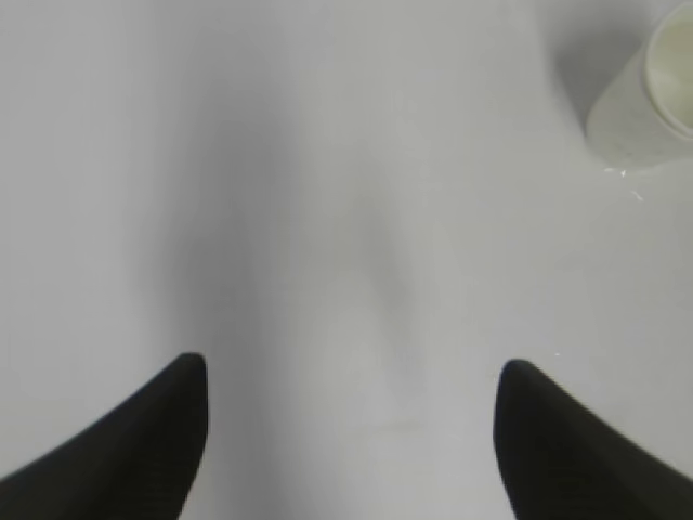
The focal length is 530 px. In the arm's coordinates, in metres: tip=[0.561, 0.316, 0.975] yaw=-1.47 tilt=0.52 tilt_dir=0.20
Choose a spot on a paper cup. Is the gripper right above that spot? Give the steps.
Paper cup: pixel (650, 98)
Going straight down, the gripper lands at: (370, 344)
Gap right in the picture ≈ 0.129 m
Gap up in the picture ≈ 0.116 m
Picture right, in the arm's axes = (cos(yaw), sin(yaw)) = (cos(-1.47), sin(-1.47)) = (0.101, -0.995)
Picture up, in the arm's axes = (-sin(yaw), cos(yaw)) = (0.995, 0.101)
Move = gap right × picture right + gap up × picture up = 0.129 × (0.101, -0.995) + 0.116 × (0.995, 0.101) = (0.128, -0.117) m
Target = tip + move = (0.561, 0.316) + (0.128, -0.117) = (0.689, 0.199) m
Distance to move = √(0.128² + (-0.117)²) = 0.173 m
Lined up (within 0.02 m)? 0.173 ≥ 0.02, so no
